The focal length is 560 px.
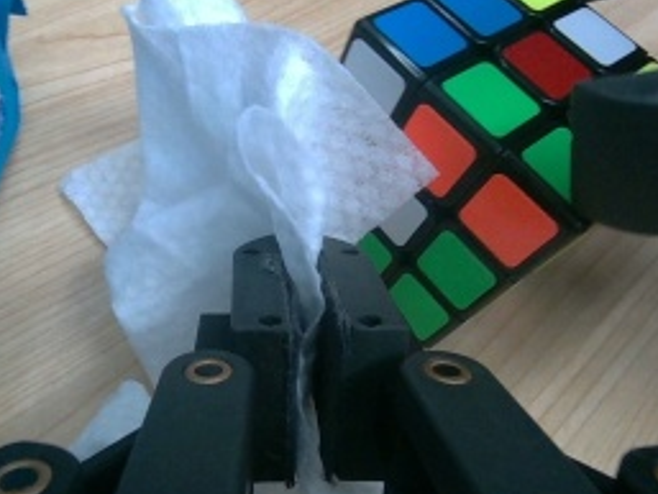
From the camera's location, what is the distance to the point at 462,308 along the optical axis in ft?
0.391

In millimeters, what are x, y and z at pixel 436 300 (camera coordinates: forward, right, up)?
(123, 22, -12)

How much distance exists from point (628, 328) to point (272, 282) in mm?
129

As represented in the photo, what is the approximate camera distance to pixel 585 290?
6.62 inches

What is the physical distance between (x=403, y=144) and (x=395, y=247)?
0.116ft

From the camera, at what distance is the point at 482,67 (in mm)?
110

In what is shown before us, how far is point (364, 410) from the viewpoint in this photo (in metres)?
0.064

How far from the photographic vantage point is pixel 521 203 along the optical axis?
10.1cm

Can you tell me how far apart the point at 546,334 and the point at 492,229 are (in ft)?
0.205

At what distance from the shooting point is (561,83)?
0.115m

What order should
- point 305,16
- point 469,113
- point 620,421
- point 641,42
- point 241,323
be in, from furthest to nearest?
point 641,42 > point 305,16 > point 620,421 > point 469,113 > point 241,323

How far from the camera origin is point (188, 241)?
0.089 m

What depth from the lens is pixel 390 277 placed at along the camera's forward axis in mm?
125

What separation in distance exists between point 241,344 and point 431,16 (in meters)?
0.082

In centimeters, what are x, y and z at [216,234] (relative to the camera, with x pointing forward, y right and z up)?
(8.7, -1.8, 0.2)

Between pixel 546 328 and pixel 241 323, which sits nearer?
pixel 241 323

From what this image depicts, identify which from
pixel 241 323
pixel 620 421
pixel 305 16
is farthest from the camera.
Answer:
pixel 305 16

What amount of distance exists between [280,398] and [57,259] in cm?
8.5

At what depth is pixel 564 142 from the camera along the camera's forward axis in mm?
105

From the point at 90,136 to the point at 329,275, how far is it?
9.8 cm

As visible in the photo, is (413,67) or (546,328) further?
(546,328)

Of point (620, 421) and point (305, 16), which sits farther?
point (305, 16)

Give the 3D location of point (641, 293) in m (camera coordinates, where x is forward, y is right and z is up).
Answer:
(0.174, 0.088, -0.014)
